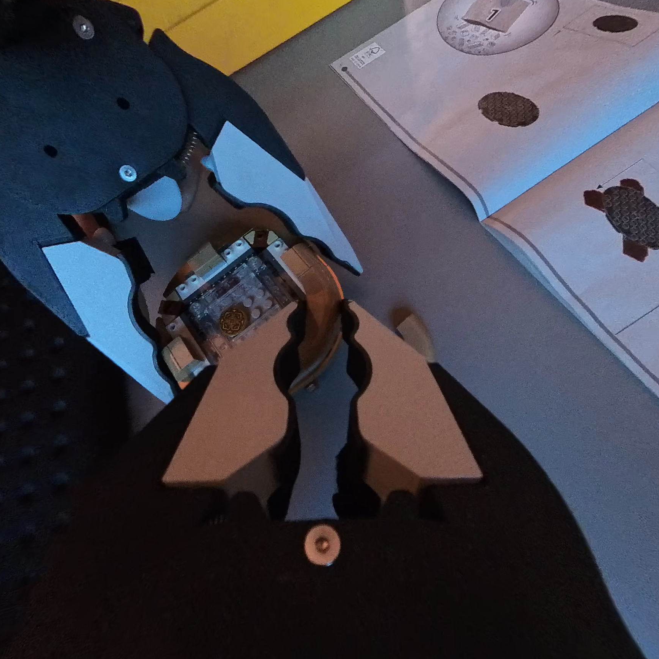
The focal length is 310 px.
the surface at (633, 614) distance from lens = 140 millimeters
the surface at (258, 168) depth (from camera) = 139 millimeters
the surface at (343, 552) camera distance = 49 millimeters
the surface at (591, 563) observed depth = 51 millimeters
